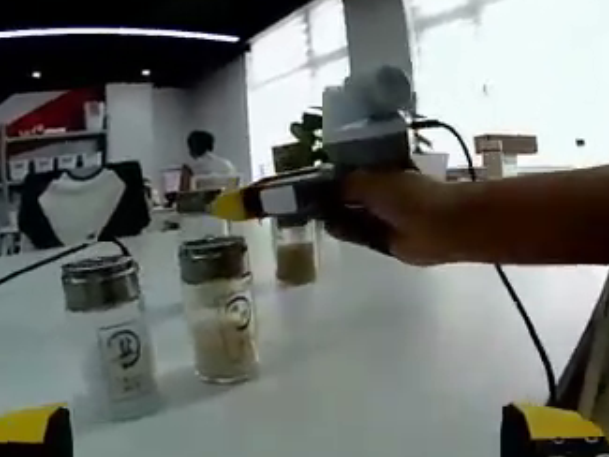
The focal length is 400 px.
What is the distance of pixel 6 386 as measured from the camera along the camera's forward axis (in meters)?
0.204

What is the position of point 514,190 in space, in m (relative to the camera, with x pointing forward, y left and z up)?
(0.239, -0.142, 0.027)

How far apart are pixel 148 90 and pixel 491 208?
558.3cm

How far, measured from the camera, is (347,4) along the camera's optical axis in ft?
9.881

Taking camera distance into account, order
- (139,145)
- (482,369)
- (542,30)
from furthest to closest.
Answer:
(139,145) > (542,30) > (482,369)

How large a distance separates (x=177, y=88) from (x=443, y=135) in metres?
4.109

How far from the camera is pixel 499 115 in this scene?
7.249 ft

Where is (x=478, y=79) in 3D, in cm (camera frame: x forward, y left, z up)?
(227.1, -114.5, 97.7)

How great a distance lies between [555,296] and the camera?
335 millimetres

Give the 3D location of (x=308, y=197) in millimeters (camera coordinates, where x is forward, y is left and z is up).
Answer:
(298, -3, 23)

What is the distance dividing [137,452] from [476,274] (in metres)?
0.423

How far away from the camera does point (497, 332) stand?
0.907ft

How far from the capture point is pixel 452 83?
243.5 centimetres

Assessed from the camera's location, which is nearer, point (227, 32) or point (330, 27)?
point (330, 27)

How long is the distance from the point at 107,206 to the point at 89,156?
394.3 cm

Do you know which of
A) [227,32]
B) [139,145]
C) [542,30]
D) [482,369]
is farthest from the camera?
[139,145]

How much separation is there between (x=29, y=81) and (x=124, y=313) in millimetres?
5582

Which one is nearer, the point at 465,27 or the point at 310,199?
the point at 310,199

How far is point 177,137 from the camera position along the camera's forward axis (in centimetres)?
520.2

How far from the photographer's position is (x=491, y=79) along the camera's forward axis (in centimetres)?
219.9

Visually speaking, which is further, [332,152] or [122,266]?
[332,152]

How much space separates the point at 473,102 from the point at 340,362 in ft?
8.277

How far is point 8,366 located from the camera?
0.238 m
